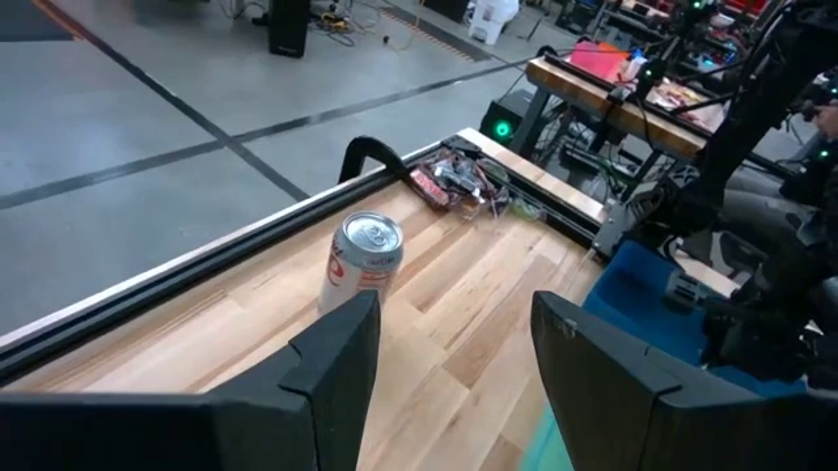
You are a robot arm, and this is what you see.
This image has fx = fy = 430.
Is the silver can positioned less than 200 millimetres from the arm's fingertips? no
